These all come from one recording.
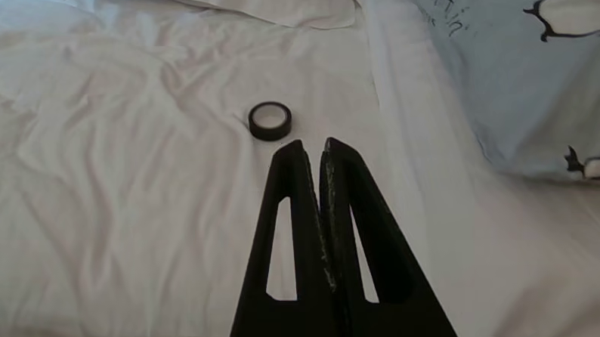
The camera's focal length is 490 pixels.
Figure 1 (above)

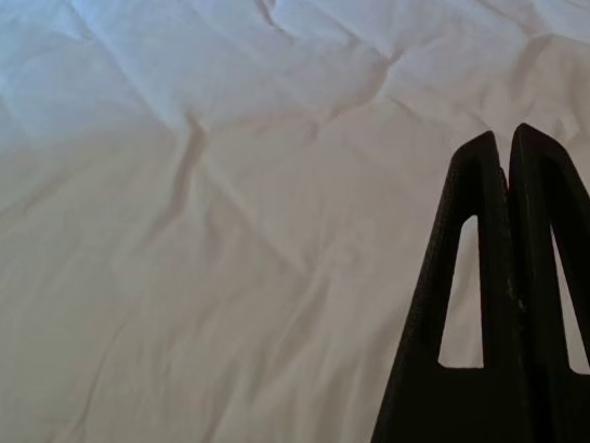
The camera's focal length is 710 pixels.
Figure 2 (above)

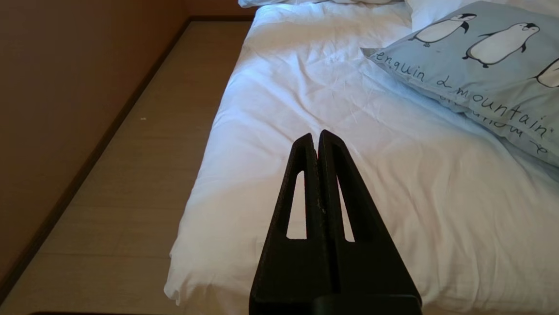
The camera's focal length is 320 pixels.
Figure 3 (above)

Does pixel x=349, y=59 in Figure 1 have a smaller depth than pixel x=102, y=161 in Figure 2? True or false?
false
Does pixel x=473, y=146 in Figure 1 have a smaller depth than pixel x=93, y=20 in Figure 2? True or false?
true
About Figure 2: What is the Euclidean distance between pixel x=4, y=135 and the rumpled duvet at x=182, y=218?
8 inches
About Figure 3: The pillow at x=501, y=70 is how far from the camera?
20 inches
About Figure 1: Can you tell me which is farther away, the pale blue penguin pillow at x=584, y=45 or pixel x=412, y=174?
pixel x=412, y=174
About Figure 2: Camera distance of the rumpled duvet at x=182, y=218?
22 inches
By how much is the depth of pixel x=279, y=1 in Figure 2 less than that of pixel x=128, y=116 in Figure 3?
33 inches
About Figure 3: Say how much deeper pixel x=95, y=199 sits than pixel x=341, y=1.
9 inches
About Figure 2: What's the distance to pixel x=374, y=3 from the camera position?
30 inches
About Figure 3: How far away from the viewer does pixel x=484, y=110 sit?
21 inches
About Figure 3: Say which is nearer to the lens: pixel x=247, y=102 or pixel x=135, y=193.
pixel x=247, y=102
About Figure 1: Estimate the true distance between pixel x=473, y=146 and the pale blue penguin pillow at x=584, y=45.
5 inches
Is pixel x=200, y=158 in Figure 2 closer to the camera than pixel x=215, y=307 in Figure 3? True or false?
false
